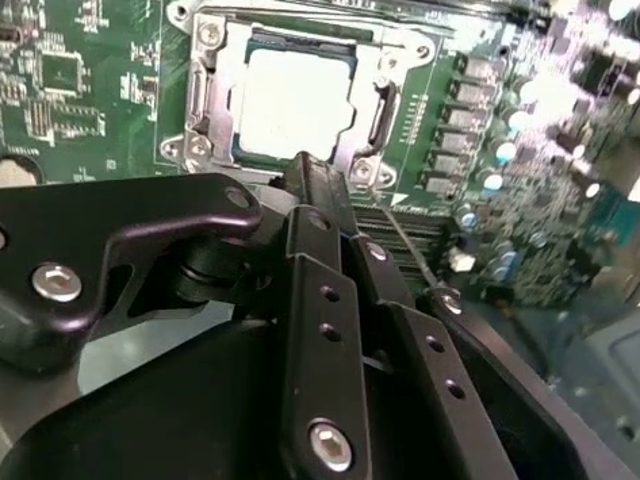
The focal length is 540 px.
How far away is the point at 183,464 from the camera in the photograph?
6.3 cm

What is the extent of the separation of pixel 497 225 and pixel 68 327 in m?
0.227

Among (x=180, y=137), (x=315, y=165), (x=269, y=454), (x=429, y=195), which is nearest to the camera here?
(x=269, y=454)

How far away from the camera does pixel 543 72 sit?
8.71 inches

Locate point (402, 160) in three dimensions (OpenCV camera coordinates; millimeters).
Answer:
(36, -35, 237)

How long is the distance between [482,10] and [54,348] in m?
0.195

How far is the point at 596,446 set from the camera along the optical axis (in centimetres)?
10.0

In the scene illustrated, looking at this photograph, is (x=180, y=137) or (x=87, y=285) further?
(x=180, y=137)

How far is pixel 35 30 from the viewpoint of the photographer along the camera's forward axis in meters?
0.192

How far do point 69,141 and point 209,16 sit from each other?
0.081 metres

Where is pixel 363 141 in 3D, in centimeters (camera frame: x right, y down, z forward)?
(1.8, -4.1, 22.3)

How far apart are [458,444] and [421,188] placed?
0.178 m

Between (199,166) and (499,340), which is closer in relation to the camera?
(499,340)

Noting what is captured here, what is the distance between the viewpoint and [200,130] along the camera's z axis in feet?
0.706

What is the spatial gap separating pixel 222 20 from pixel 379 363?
0.481 ft

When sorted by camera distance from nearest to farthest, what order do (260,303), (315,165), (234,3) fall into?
(260,303) < (315,165) < (234,3)

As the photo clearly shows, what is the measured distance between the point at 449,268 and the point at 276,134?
0.103 meters

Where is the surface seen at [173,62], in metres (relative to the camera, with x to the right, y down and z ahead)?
(-0.057, -0.070, 0.204)

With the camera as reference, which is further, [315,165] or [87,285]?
[315,165]

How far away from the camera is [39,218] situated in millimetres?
79

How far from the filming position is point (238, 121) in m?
0.212

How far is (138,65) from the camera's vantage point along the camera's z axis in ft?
0.666

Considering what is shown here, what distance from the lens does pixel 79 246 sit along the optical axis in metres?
0.078
